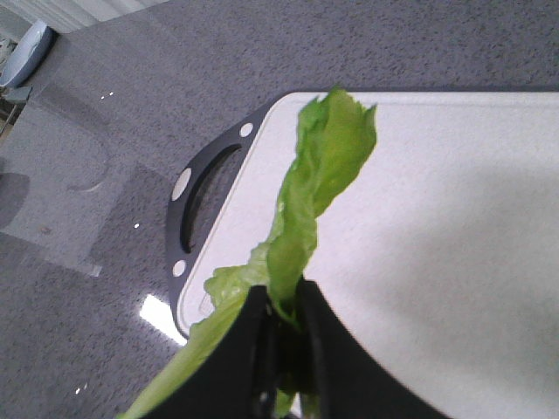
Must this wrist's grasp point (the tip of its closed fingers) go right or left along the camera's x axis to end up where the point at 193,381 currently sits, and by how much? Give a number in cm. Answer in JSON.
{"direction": "left", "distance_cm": 1.7}

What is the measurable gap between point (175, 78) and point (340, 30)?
0.821 feet

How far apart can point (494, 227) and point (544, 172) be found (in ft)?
0.128

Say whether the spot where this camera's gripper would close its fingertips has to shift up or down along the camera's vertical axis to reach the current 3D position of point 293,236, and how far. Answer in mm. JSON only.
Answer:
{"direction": "up", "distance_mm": 22}

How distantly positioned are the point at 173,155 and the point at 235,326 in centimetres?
41.8

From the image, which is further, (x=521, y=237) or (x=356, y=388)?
(x=521, y=237)

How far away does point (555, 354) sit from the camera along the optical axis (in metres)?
0.199

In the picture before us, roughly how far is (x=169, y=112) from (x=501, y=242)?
0.416 m

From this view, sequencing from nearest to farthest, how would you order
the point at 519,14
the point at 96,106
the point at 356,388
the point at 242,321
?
the point at 356,388, the point at 242,321, the point at 519,14, the point at 96,106

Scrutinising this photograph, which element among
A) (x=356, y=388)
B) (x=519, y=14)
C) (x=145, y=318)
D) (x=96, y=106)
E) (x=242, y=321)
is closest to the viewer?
(x=356, y=388)

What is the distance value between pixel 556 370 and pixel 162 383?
173mm

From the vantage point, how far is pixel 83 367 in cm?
42.5

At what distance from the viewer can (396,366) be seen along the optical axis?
23.9 cm

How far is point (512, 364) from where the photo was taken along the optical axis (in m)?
0.208

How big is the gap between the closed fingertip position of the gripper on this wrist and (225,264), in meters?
0.246

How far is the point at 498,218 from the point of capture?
23.8 cm

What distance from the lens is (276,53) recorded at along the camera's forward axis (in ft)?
1.466

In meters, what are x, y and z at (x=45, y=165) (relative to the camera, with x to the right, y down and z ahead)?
(-0.379, -0.056, 0.712)

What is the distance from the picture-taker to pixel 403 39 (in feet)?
1.141

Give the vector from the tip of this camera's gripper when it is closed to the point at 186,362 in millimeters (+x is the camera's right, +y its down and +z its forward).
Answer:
(-34, 24, 31)

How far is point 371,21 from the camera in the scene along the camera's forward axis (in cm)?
38.0

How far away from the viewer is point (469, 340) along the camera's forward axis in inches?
8.77

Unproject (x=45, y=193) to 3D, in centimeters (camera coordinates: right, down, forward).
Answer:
(-35.3, -0.9, 66.2)

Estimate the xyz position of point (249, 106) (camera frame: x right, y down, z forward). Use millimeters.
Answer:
(-28, -94, 437)

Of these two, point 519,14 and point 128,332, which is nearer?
point 519,14

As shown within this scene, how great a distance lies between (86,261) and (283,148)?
0.288 meters

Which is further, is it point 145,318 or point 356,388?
point 145,318
